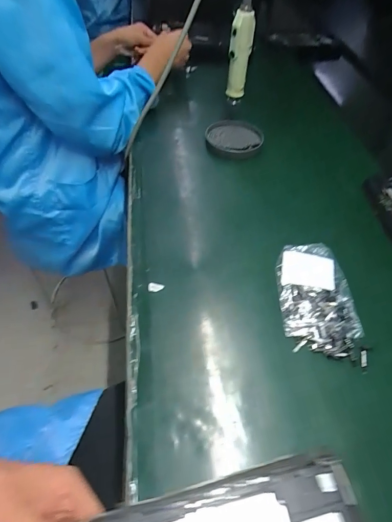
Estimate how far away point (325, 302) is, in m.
0.424
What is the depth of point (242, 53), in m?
0.594
